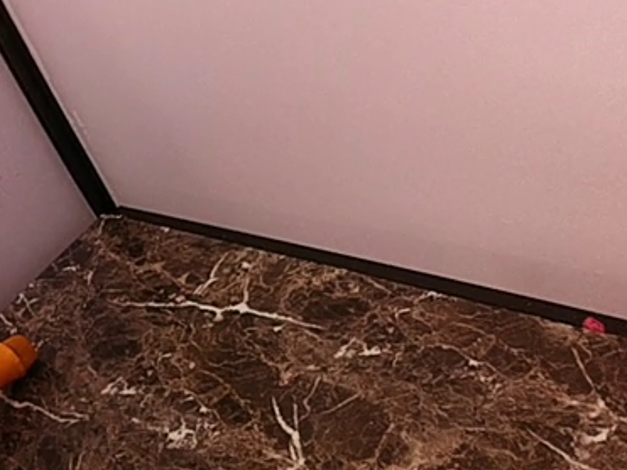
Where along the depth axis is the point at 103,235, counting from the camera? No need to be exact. 80cm.
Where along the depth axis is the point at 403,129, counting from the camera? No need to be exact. 50cm.
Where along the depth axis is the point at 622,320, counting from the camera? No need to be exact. 49cm.
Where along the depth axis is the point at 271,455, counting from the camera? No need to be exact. 46cm.
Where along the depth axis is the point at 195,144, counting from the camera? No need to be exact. 68cm.
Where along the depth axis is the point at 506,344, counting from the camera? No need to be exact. 49cm.
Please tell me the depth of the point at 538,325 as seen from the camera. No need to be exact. Its depth is about 49cm.
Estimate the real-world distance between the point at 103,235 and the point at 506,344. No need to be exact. Approximately 58cm.
